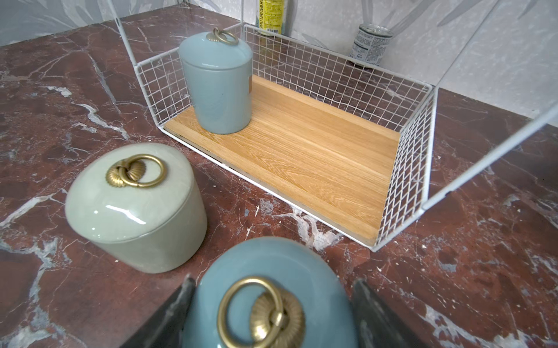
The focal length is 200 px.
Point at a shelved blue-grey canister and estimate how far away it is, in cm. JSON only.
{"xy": [216, 56], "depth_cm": 20.5}
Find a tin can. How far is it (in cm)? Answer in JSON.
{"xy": [373, 39], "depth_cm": 41.6}
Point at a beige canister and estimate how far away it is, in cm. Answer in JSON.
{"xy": [134, 204], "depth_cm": 11.5}
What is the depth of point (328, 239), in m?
0.205
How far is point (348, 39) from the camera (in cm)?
49.7
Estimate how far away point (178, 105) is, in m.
0.314
